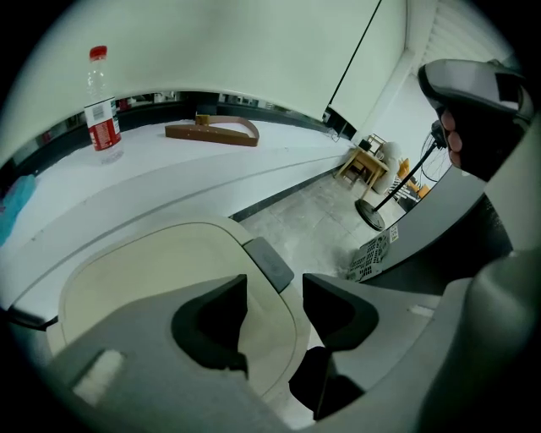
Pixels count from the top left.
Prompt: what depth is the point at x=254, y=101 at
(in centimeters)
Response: 44.3 cm.

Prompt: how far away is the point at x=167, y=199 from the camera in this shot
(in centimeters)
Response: 23.0 cm.

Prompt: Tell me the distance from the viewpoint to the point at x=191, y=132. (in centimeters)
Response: 25.1 cm.

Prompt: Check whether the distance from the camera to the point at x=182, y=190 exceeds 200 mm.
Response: Yes.

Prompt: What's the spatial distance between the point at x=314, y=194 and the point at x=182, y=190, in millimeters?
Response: 930 mm.

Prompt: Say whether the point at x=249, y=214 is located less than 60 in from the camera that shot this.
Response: Yes.

